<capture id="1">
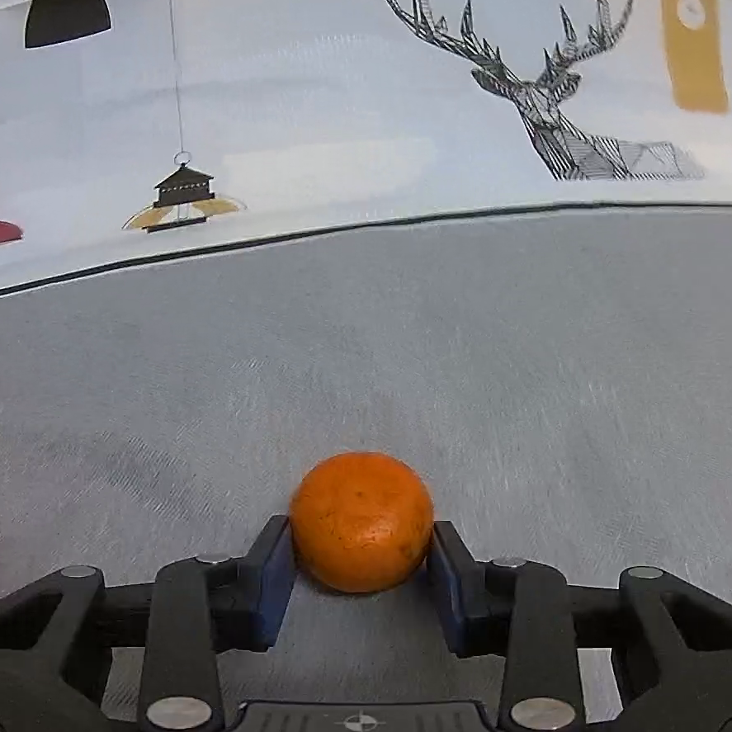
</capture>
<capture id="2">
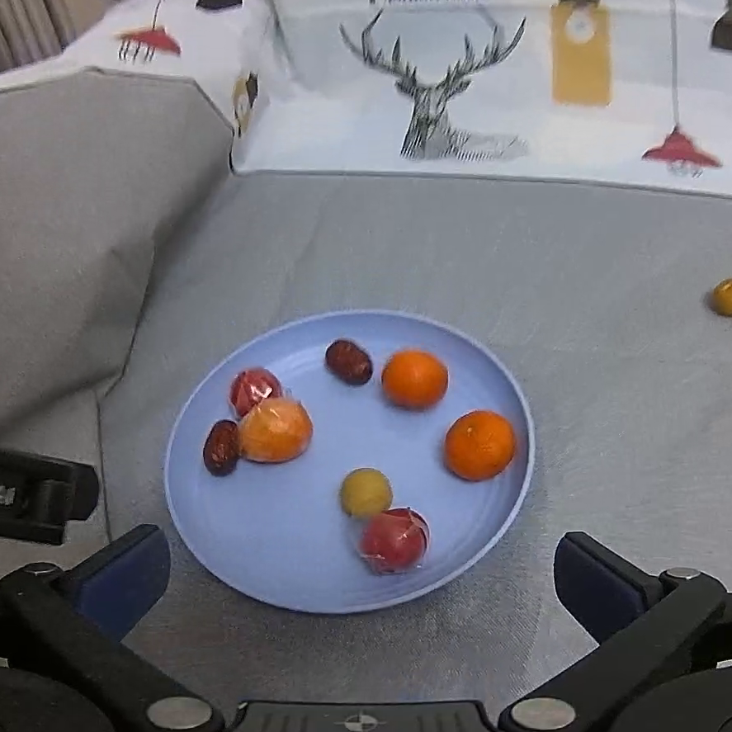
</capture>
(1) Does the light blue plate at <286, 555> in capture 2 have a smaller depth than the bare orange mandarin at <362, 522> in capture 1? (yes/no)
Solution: no
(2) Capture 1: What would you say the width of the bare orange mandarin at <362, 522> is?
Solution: 3.1 centimeters
